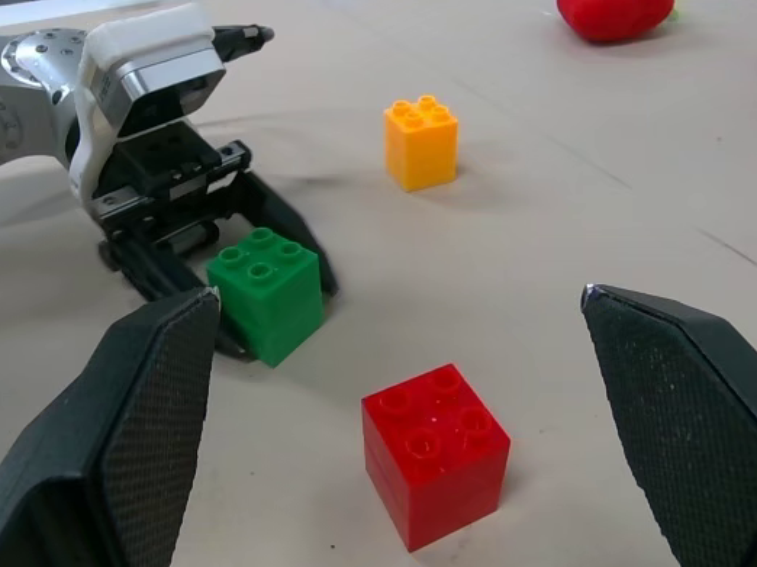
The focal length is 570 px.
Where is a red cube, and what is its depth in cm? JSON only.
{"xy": [435, 453], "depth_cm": 14.8}
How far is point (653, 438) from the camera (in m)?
0.079
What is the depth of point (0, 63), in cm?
26.2
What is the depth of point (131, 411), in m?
0.064
